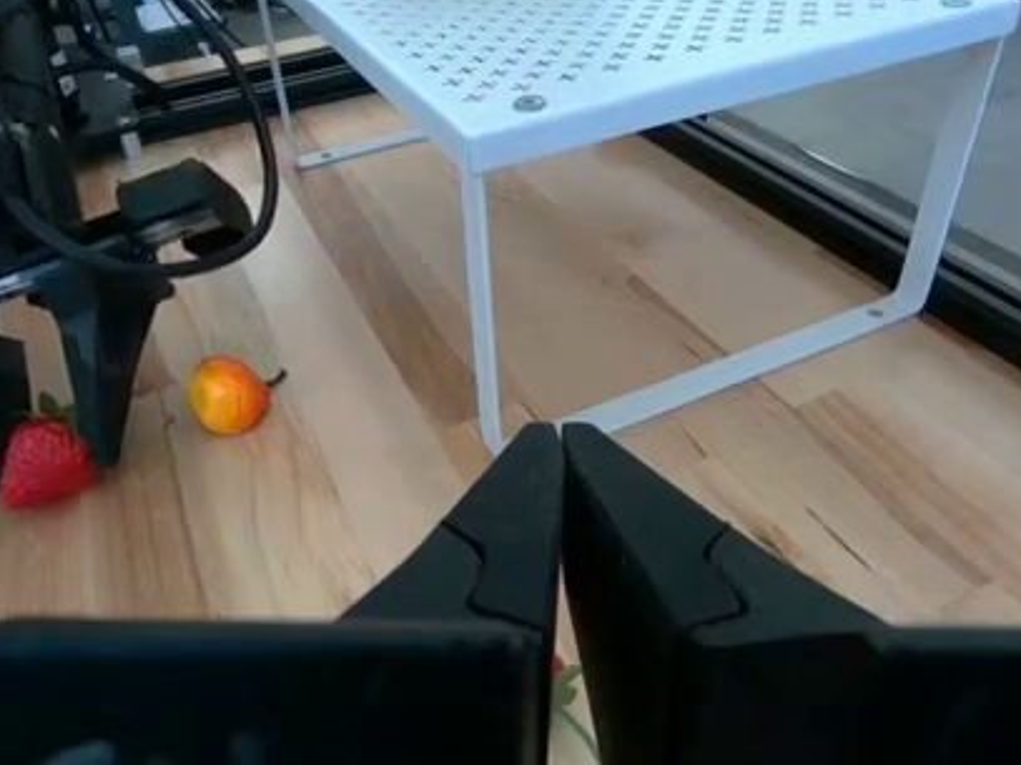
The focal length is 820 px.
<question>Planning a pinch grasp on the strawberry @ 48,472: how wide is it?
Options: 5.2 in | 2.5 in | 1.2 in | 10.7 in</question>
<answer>1.2 in</answer>
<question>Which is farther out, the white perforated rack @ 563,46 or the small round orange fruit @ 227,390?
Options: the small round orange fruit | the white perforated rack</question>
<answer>the small round orange fruit</answer>
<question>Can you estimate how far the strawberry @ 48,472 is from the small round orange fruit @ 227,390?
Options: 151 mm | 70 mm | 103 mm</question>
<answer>70 mm</answer>
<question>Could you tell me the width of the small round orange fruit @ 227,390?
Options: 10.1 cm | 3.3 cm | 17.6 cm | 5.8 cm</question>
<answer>3.3 cm</answer>
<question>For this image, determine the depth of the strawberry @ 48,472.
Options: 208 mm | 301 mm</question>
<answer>301 mm</answer>
